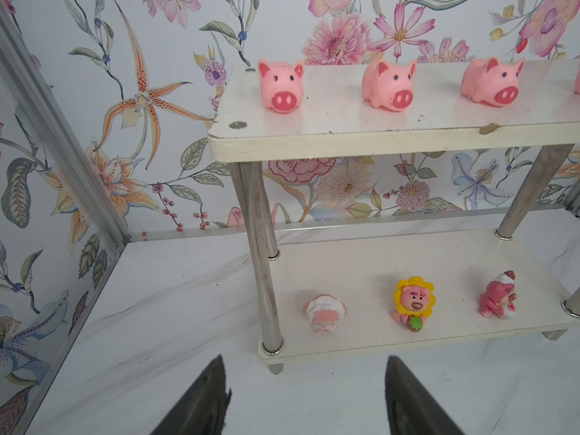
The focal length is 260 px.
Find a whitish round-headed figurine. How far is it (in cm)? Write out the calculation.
Position in the image: (324, 310)
Opposite edges: (310, 323), (342, 302)
Size in the image = √((342 - 310)² + (323 - 302)²) = 38 px
Actual size ≈ 5.0 cm
Distance from the camera = focal length × actual size / size in the image = 260 × 5.0 / 38 = 34.2 cm
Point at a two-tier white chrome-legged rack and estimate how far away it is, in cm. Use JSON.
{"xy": [357, 268], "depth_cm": 45.4}
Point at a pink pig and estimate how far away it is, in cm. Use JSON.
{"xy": [491, 78], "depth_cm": 19.2}
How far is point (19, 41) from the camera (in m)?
0.389
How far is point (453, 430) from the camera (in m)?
0.063
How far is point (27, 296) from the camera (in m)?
0.411
